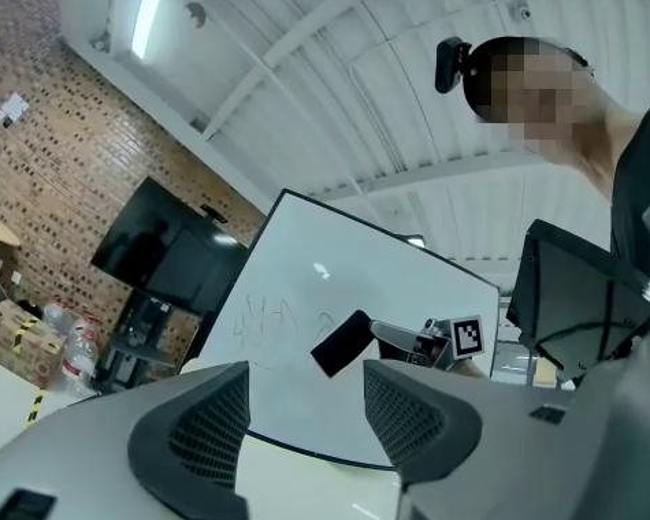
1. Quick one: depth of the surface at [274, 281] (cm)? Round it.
It's about 71 centimetres away.
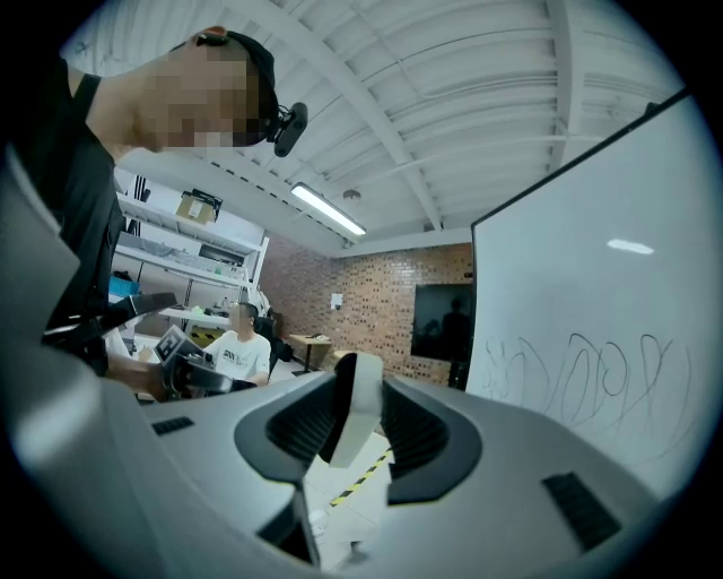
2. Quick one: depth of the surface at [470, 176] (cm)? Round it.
It's about 154 centimetres away.
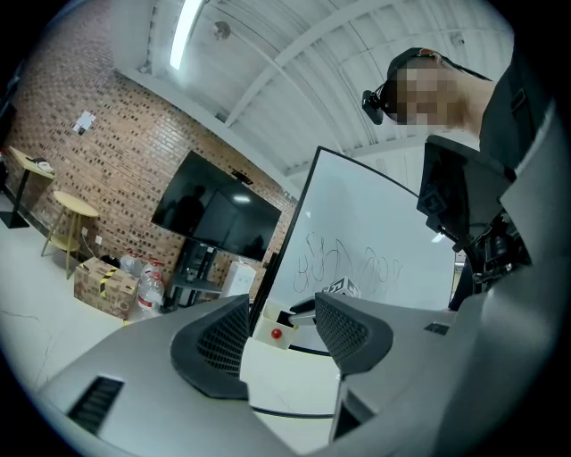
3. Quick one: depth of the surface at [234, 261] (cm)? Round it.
It's about 191 centimetres away.
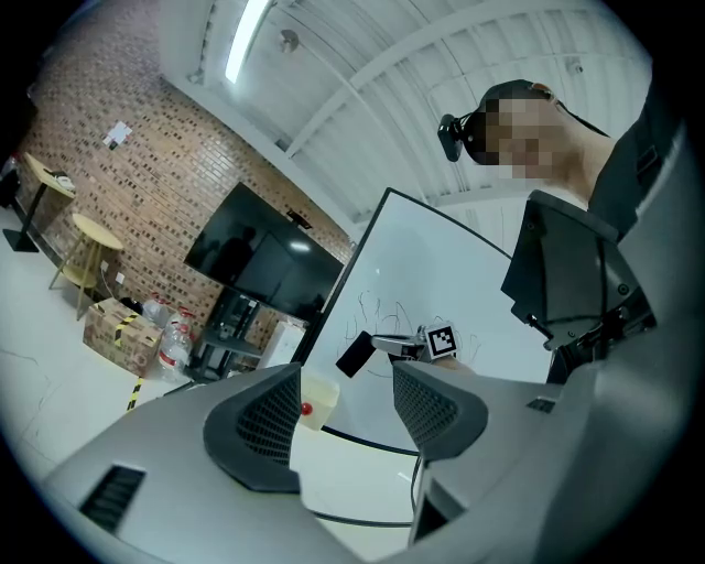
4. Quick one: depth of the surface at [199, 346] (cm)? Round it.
It's about 100 centimetres away.
